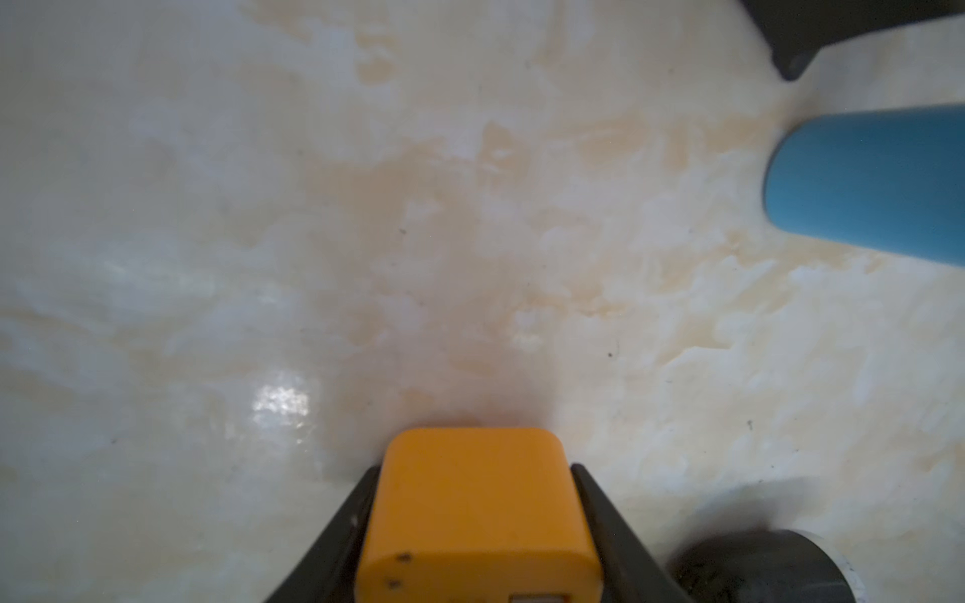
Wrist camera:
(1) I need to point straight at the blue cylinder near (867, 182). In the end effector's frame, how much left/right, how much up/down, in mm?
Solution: 85 mm to the right, 75 mm up.
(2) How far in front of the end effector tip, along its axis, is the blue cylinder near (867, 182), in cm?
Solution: 1.3 cm forward.
